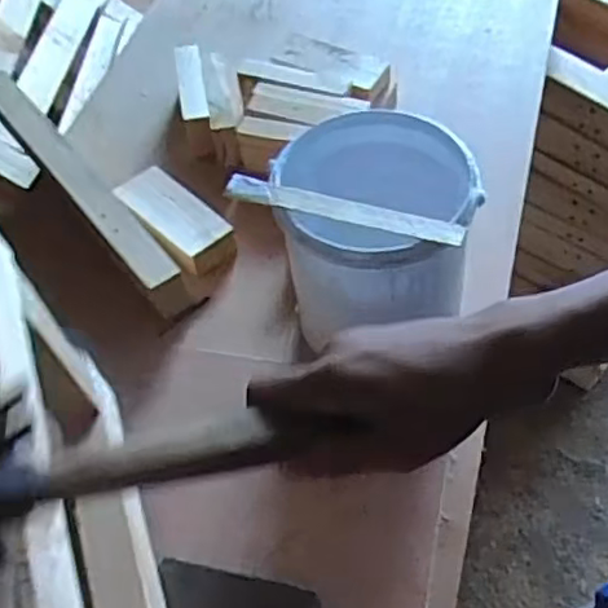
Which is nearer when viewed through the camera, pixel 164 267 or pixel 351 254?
pixel 351 254

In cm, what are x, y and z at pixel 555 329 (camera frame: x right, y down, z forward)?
(12.9, 1.3, 37.6)

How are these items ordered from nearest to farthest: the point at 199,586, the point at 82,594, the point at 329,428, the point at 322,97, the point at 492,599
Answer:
the point at 329,428 < the point at 82,594 < the point at 199,586 < the point at 322,97 < the point at 492,599

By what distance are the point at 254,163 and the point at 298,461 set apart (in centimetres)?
64.6

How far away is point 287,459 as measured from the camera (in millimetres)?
378

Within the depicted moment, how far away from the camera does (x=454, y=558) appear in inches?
25.48

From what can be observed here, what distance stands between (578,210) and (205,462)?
1.08 meters

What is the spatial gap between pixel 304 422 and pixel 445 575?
0.34 meters

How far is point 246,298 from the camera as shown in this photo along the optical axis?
84.8cm

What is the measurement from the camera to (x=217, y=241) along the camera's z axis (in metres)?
0.87

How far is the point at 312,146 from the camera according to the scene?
754mm

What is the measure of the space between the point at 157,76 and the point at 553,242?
72.5 centimetres

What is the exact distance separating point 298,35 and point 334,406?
811 mm

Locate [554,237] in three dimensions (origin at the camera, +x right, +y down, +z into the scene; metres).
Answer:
(0.458, -0.122, 1.350)

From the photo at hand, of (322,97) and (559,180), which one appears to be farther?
(559,180)

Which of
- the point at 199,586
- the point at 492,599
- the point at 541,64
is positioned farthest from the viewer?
the point at 492,599

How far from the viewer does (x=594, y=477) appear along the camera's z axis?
1.51 m

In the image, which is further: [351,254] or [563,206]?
[563,206]

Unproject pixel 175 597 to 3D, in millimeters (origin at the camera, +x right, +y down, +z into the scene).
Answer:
(-103, 237, 616)

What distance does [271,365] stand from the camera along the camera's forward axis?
31.41 inches

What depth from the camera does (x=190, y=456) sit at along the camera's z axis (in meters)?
0.36

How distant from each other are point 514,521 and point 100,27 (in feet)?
4.42

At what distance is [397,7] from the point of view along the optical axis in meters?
1.18
